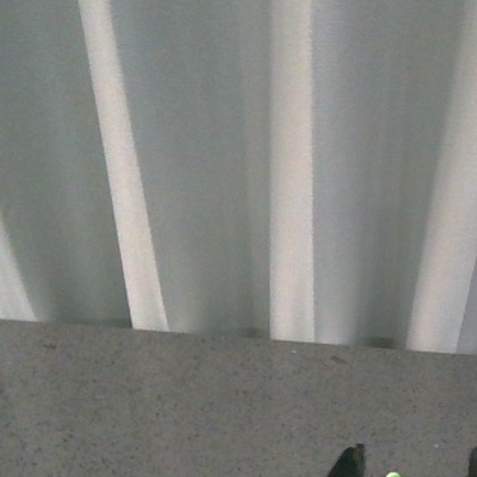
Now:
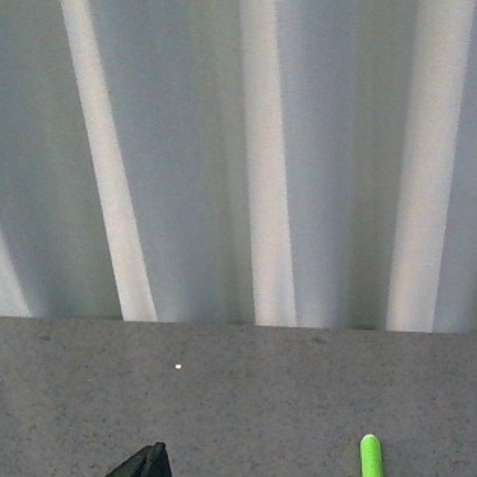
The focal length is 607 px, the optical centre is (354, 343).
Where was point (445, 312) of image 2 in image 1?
[470, 332]
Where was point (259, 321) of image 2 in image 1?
[275, 335]
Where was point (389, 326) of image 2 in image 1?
[410, 344]
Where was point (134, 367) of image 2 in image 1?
[144, 382]
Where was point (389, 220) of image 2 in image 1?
[418, 236]
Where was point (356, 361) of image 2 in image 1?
[377, 383]
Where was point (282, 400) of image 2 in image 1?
[300, 427]
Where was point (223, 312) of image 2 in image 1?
[237, 322]
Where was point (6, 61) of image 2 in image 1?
[17, 53]
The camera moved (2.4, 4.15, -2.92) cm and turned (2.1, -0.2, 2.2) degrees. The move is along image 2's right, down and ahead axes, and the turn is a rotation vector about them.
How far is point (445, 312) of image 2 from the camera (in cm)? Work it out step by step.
In image 1: (470, 332)
Lens distortion: small
With the camera's turn undone = (470, 332) rotated by (-2.1, 0.2, -2.2) degrees = (472, 350)
Disparity in y = 350 - 312 = 38 px
Pixels from centre = 350 - 343 = 7 px
Depth = (focal length * move down - pixels from centre * move ahead) / disparity = (607 * 4.15 - 7 * (-2.92)) / 38 = (2519.05 - (-20.44)) / 38 = 2539.49 / 38 = 66.8 cm
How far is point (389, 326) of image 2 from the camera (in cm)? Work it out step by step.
In image 1: (410, 344)
Lens distortion: small
With the camera's turn undone = (410, 344) rotated by (-2.1, 0.2, -2.2) degrees = (413, 364)
Disparity in y = 364 - 326 = 38 px
Pixels from centre = 364 - 343 = 21 px
Depth = (focal length * move down - pixels from centre * move ahead) / disparity = (607 * 4.15 - 21 * (-2.92)) / 38 = (2519.05 - (-61.32)) / 38 = 2580.37 / 38 = 67.9 cm
